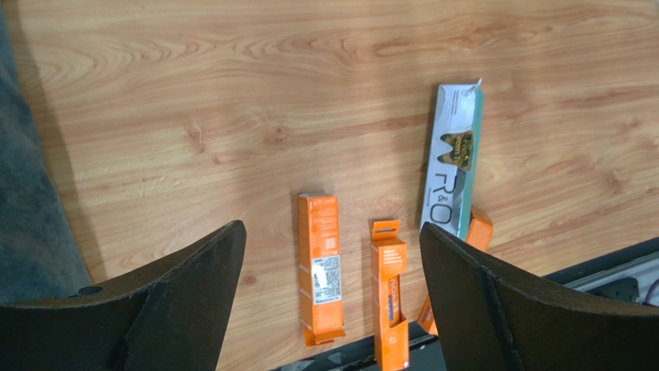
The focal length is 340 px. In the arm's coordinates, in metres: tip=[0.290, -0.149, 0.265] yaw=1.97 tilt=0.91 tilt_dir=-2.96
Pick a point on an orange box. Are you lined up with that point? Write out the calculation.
Orange box: pixel (319, 242)
Spot straight below the gripper: (275, 205)
Gap right in the image ≈ 0.047 m
Gap up in the image ≈ -0.040 m
Image right, in the arm's axes = (cos(yaw), sin(yaw)) = (cos(1.97), sin(1.97)) = (-0.389, 0.921)
Image up, in the arm's axes = (-sin(yaw), cos(yaw)) = (-0.921, -0.389)
Move = gap right × image right + gap up × image up = 0.047 × (-0.389, 0.921) + (-0.040) × (-0.921, -0.389) = (0.019, 0.059) m
New position = tip + move = (0.290, -0.149) + (0.019, 0.059) = (0.309, -0.090) m
Distance to move = √(0.019² + 0.059²) = 0.062 m
Lined up (within 0.02 m)? 0.062 ≥ 0.02, so no
